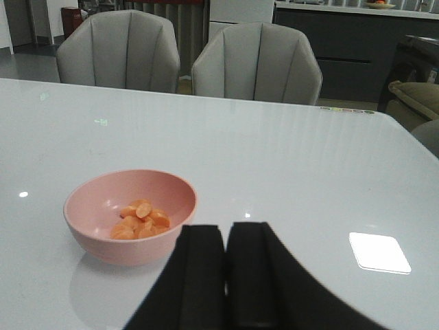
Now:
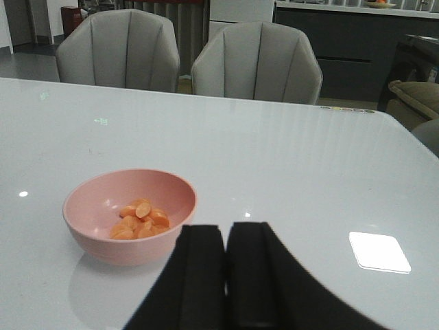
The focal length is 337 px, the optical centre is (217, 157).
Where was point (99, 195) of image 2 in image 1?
[99, 196]
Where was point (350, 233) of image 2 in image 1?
[350, 233]
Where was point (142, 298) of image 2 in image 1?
[142, 298]
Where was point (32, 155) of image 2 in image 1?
[33, 155]
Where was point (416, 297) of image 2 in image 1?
[416, 297]
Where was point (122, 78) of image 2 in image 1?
[122, 78]
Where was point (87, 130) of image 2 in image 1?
[87, 130]
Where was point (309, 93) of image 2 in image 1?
[308, 94]
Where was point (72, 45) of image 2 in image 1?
[72, 46]
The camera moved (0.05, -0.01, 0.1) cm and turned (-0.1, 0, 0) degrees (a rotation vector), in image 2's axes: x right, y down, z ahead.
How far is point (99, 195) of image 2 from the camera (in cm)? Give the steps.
Match in image 1: (99, 196)
Lens distortion: small
With the camera's turn undone = (99, 196) rotated by (0.1, 0, 0) degrees = (99, 195)
Parallax in x = 99 - 99 = 0 px, too small to triangulate
Depth ≈ 39.4 cm
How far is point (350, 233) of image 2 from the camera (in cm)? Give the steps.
Match in image 1: (350, 233)
Lens distortion: small
With the camera's turn undone = (350, 233) rotated by (0.1, 0, 0) degrees = (350, 232)
Parallax in y = 232 - 233 = -1 px, too small to triangulate
Depth ≈ 42.8 cm
